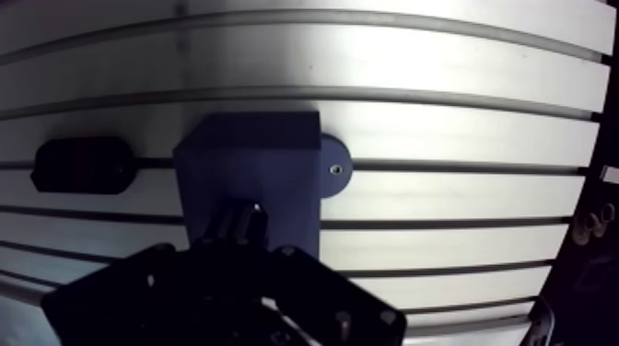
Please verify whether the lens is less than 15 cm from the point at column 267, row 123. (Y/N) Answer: N
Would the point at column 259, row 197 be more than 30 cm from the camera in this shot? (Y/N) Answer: N
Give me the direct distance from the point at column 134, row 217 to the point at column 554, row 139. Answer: 35.5 cm
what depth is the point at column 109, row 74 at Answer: 21.6 cm
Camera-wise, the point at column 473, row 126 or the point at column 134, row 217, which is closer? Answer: the point at column 473, row 126
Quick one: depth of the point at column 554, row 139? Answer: 22.8 cm
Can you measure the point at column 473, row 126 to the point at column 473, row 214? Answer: 7.5 cm
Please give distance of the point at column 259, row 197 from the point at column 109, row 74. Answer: 15.0 cm
